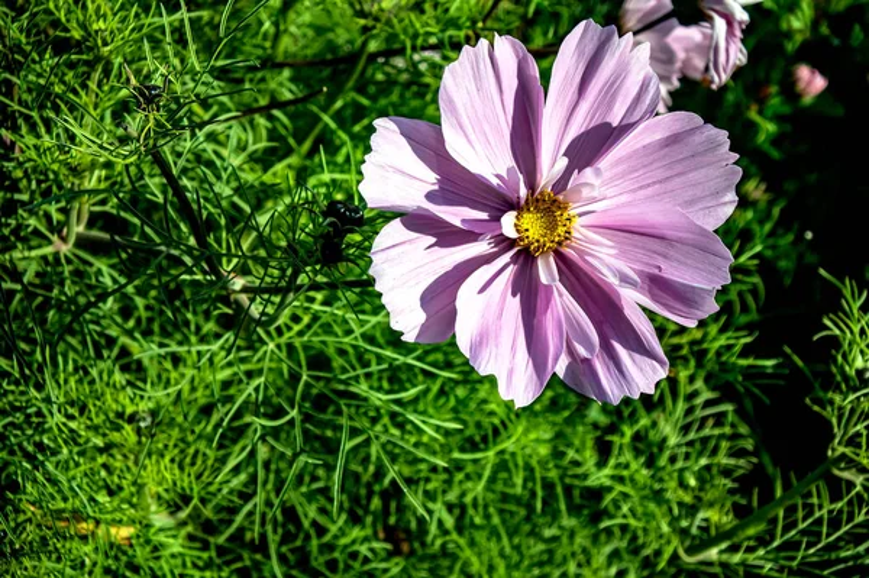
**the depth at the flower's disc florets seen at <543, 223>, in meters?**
0.258 meters or so.

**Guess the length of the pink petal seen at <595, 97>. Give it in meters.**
About 0.034 meters.

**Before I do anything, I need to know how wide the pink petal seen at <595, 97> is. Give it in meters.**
The pink petal seen at <595, 97>: about 0.021 meters.

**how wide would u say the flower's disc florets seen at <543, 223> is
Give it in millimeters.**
12 millimeters wide.

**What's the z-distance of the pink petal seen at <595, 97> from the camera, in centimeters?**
Maybe 25.5 centimeters.

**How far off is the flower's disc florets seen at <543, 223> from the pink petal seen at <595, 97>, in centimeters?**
2.7 centimeters or so.

